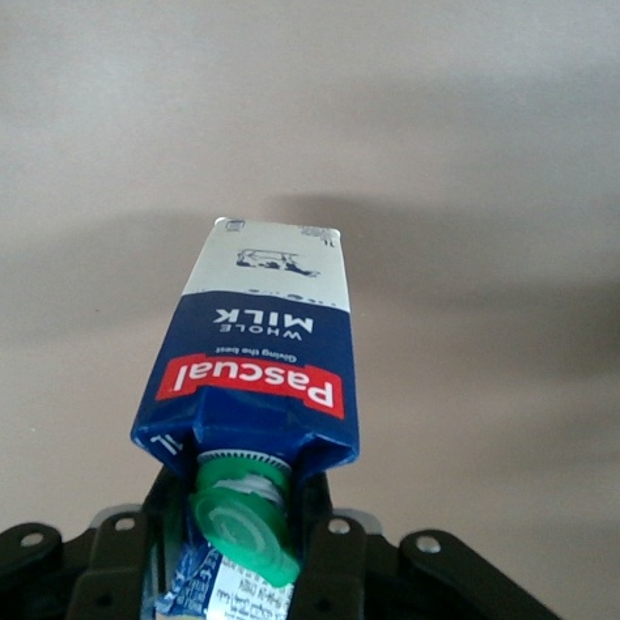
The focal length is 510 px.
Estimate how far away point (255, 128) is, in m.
0.393
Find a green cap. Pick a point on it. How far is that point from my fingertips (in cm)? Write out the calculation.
Where the fingertips would meet: at (244, 503), depth ≈ 16.4 cm
Green cap: at (243, 525), depth ≈ 13.1 cm
Ahead = object depth - fingertip depth = 13.1 - 16.4 = -3.3 cm
Right of the fingertips ≈ 0.2 cm
Down from the fingertips ≈ -0.7 cm
Distance = √(ahead² + right² + down²) = √((-3.3)² + 0.2² + (-0.7)²) = 3.4 cm
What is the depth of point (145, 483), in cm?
53.5
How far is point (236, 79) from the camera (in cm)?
37.9
